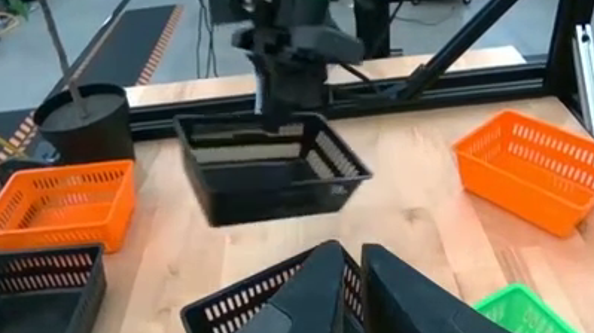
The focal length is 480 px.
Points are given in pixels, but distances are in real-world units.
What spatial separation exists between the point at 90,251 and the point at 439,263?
355mm

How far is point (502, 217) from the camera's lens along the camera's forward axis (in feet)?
1.732

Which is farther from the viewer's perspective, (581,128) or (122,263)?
(581,128)

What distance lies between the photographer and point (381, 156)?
25.31 inches

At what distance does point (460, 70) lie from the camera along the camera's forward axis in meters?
0.774

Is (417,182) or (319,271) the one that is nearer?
(319,271)

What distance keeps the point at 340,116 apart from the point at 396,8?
17.09 inches

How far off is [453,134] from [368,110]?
5.13 inches

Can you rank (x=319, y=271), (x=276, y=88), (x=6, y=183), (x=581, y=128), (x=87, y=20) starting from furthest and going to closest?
(x=87, y=20) → (x=581, y=128) → (x=6, y=183) → (x=276, y=88) → (x=319, y=271)

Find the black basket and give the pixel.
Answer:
(271, 168)

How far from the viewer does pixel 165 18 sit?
366.3 centimetres

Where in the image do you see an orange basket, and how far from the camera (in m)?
(544, 168), 0.565 m

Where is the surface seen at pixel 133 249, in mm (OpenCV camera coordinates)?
(-189, 96, 556)

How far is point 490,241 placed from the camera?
503 millimetres

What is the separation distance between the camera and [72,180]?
607 millimetres

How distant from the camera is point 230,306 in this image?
43.1 centimetres

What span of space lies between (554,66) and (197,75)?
2.400 m

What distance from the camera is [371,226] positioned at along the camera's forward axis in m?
0.541

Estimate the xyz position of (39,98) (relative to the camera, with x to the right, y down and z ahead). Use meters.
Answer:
(-1.499, -0.393, 2.841)
